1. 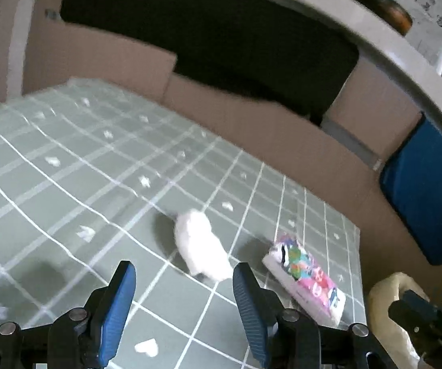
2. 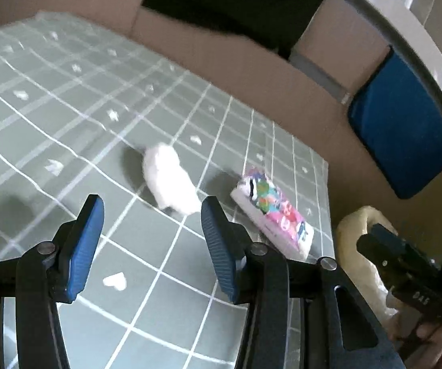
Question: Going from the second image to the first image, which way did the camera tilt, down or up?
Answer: Up.

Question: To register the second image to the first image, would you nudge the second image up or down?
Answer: Down.

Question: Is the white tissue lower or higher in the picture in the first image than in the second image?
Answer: Lower.

